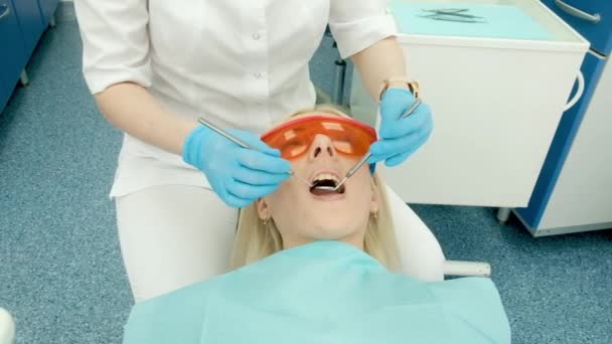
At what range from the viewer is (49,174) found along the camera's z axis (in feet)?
7.15

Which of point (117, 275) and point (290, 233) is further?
point (117, 275)

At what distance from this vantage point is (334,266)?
921 mm

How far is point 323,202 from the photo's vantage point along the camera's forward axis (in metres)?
0.97

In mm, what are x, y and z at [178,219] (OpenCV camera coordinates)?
(-234, 88, 1060)

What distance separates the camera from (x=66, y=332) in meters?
1.58

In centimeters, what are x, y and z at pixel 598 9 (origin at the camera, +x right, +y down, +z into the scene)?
(79, -44, 155)

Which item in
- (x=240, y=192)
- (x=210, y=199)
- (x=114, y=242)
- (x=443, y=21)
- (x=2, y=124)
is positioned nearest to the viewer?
(x=240, y=192)

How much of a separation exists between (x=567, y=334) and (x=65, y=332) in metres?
1.41

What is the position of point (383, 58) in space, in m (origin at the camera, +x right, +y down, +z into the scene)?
(0.16, -0.23, 1.18)

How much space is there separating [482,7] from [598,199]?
28.6 inches

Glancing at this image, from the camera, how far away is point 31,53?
9.26 feet

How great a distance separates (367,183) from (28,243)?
52.2 inches

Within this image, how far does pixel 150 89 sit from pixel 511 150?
40.9 inches

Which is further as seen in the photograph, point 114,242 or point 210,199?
point 114,242

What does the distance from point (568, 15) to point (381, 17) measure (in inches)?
31.7

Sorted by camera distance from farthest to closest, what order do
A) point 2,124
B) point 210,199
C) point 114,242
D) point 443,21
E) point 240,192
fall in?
point 2,124 > point 114,242 > point 443,21 > point 210,199 > point 240,192

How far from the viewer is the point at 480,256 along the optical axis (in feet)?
6.23

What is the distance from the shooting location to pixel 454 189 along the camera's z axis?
1735 millimetres

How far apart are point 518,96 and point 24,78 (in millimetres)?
2260

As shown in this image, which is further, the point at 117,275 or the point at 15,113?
the point at 15,113

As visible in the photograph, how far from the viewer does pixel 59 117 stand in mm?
2535

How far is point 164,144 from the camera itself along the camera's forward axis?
959mm
